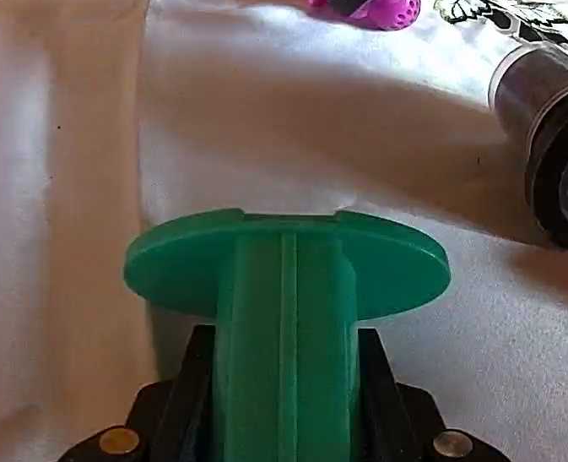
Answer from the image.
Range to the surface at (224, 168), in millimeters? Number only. 165
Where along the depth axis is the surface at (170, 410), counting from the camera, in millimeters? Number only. 85
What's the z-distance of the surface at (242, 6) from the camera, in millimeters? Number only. 243
